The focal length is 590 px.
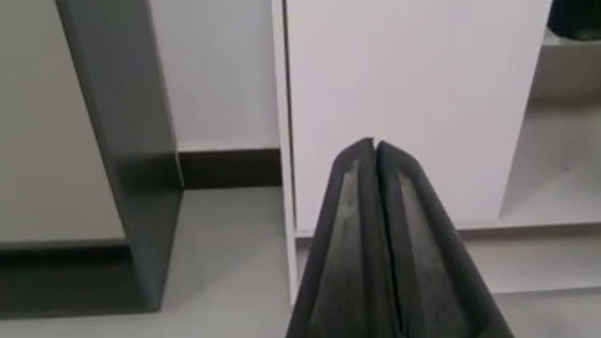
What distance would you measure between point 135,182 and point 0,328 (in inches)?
10.84

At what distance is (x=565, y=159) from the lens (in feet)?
2.553

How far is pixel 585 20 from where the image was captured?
24.22 inches

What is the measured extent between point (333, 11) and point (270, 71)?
1.119 feet

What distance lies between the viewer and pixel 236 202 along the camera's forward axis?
932 mm

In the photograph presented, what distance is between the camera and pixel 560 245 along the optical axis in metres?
0.787

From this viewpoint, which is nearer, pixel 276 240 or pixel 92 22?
pixel 92 22

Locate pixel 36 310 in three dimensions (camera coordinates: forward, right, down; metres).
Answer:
(0.765, -0.341, 0.184)

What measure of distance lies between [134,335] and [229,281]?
0.143 metres

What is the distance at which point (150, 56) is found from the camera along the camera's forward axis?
79.7 cm

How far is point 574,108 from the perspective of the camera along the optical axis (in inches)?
34.03

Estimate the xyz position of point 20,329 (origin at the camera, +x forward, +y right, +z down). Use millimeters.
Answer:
(759, -359, 208)

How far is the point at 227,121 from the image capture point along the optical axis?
916 millimetres

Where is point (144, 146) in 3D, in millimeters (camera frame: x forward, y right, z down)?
(759, -198, -28)

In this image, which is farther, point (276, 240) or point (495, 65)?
point (276, 240)

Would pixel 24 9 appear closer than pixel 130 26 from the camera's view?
Yes

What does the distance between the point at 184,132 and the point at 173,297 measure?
0.876ft

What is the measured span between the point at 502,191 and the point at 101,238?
47.0cm

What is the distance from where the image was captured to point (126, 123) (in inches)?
26.99

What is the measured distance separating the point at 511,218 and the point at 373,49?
298 mm

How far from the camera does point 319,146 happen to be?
0.625 meters
